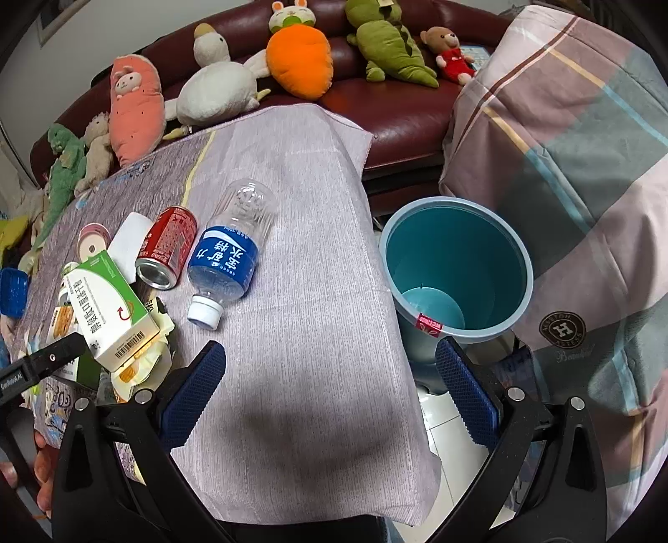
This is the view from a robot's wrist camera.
Prompt: What depth would a depth sensor at the camera report for the surface at 277,446, in metres? Tell me briefly.
Response: About 0.17 meters.

Prompt: Give me the depth of the surface at 267,392. Measure in metres. Tell me briefly.
Response: Somewhere near 0.20 meters.

Prompt: Work out how far the surface at 396,461 is from the camera's viewpoint. Measure in metres. Tell me briefly.
Response: 0.16 meters from the camera.

Prompt: Out of the surface at 284,280 and the surface at 310,177, which is closer in? Answer in a sentence.
Response: The closer one is the surface at 284,280.

Prompt: Distance of the surface at 267,392 relative to the surface at 277,446, in metres? Answer in a sentence.
Response: The distance is about 0.05 meters.

Prompt: Looking at this photo, would you say the surface at 268,115 is nearer to the camera than the surface at 352,61?
Response: yes

Prompt: If you stretched a string from the surface at 352,61 straight to the surface at 310,177, how long would it be, in metres? Tell me briefly.
Response: ~0.82 meters

